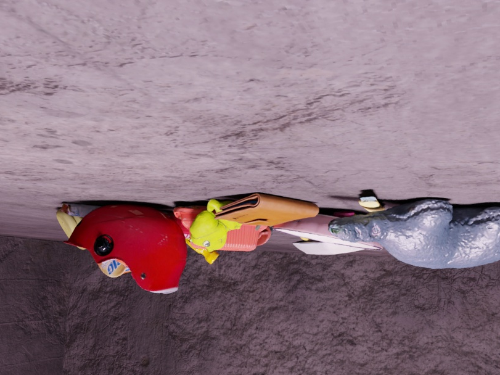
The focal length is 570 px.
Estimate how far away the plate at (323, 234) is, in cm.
100.9
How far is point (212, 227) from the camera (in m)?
0.94
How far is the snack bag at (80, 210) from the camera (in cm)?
115.4
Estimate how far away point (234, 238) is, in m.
1.01
